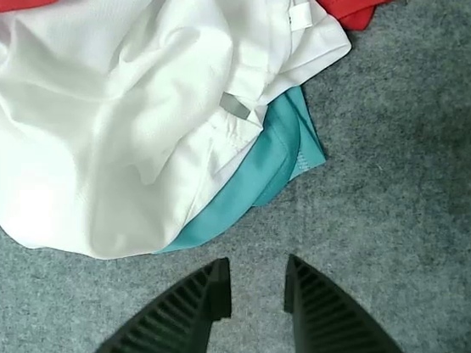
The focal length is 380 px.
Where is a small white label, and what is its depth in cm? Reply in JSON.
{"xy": [299, 13], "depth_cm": 22.3}
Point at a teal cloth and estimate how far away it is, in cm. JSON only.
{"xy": [287, 148], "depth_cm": 24.2}
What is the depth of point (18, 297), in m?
0.319
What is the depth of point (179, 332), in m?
0.093
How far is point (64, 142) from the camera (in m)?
0.180
